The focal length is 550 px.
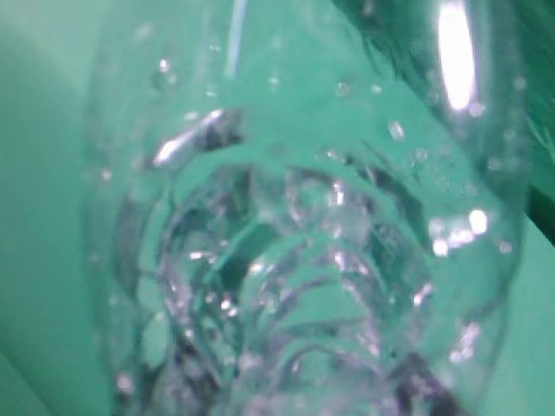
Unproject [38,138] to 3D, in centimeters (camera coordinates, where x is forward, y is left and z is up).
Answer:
(30.7, 13.0, 3.8)

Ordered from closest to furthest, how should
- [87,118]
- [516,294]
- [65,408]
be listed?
[65,408]
[87,118]
[516,294]

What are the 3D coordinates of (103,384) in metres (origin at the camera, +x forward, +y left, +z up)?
(0.256, 0.079, -0.080)

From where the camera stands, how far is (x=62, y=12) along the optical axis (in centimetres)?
35.3

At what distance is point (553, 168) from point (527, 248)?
0.066 metres

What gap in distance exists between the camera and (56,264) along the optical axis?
0.276 metres

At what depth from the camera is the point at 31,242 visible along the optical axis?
277mm

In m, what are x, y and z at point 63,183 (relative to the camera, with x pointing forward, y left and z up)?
(0.299, 0.113, 0.013)

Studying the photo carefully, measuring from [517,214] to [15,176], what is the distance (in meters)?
0.357

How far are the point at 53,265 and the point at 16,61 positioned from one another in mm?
129

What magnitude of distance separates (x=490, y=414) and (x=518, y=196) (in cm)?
18.1

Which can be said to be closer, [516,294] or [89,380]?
[89,380]

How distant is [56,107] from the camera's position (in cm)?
32.0

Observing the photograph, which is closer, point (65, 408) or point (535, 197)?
point (65, 408)

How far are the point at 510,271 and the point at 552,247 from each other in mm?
61

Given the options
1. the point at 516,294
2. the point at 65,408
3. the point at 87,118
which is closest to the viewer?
the point at 65,408

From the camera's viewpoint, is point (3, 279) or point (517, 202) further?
point (517, 202)

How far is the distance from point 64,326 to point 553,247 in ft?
1.196

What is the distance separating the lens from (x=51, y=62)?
333mm

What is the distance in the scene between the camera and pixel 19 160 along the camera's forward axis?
0.296 m

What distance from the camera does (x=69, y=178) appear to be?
301mm

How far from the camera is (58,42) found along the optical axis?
0.341 meters

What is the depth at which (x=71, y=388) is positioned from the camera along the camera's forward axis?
251mm
